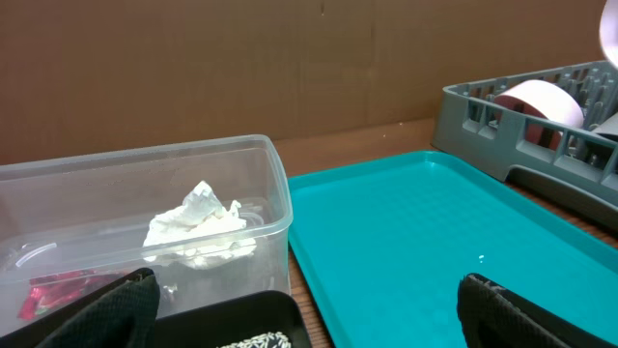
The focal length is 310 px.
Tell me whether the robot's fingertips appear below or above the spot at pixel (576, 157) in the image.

The robot's fingertips appear below the spot at pixel (576, 157) in the image.

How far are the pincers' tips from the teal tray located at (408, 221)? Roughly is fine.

About 31 centimeters from the teal tray located at (408, 221).

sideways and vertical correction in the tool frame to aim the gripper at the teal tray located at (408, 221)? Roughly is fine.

To center the teal tray located at (408, 221) on the tool axis, the gripper moves 12 centimeters to the right and 15 centimeters down.

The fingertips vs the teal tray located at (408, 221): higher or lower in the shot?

The fingertips are lower in the shot.

